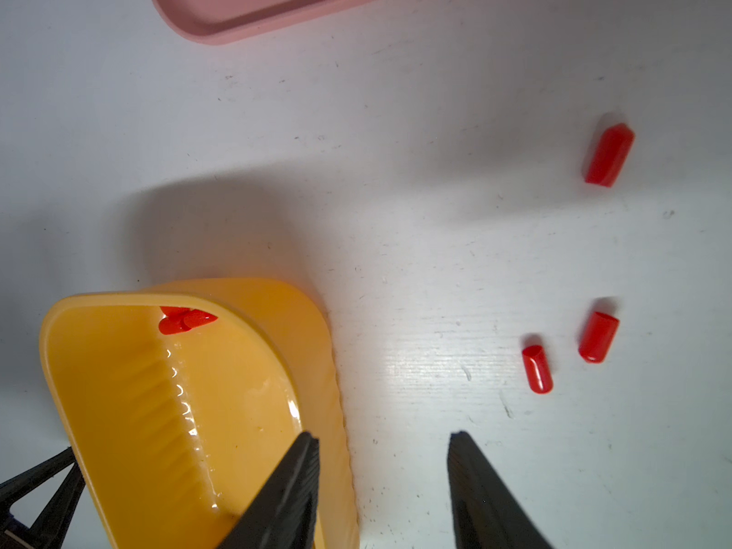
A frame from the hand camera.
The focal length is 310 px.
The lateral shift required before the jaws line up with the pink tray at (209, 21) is 0.09 metres left.
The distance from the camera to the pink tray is 0.16 metres.
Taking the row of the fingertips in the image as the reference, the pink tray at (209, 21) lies above it.
